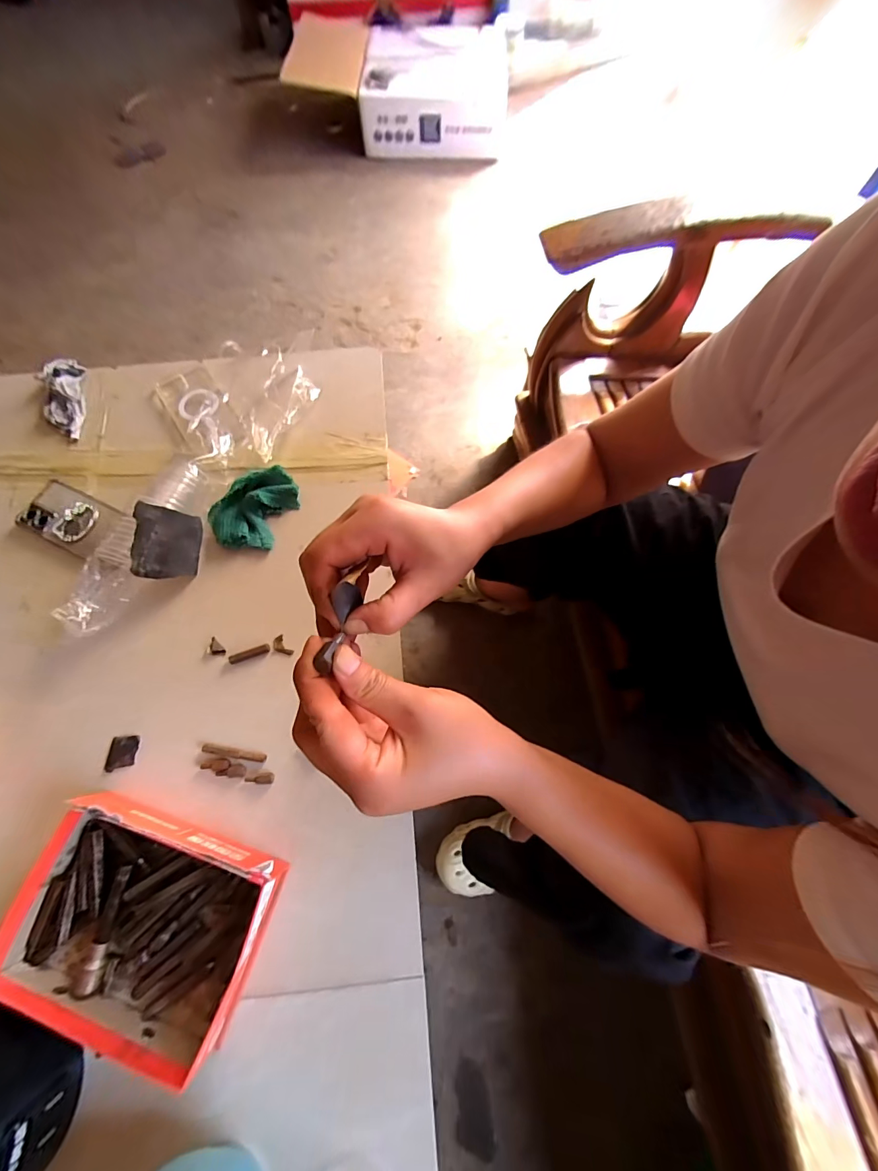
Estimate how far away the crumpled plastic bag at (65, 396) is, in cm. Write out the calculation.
Edge pixels: (70, 359), (69, 442)
Real size ≈ 12.2 cm
Size in pixels = √((70 - 69)² + (442 - 359)²) = 83 px
Focal length ≈ 400 px
Distance from the camera = focal length · real size / size in pixels = 400 · 12.2 / 83 = 58.8 cm
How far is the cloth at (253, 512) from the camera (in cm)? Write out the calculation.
Edge pixels: (209, 508), (299, 508)
Real size ≈ 11.6 cm
Size in pixels = 299 - 209 = 90 px
Distance from the camera = focal length · real size / size in pixels = 400 · 11.6 / 90 = 51.6 cm
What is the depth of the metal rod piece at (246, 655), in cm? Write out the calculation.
Edge pixels: (228, 661), (270, 647)
Real size ≈ 5.2 cm
Size in pixels = √((270 - 228)² + (661 - 647)²) = 44 px
Distance from the camera = focal length · real size / size in pixels = 400 · 5.2 / 44 = 47.3 cm
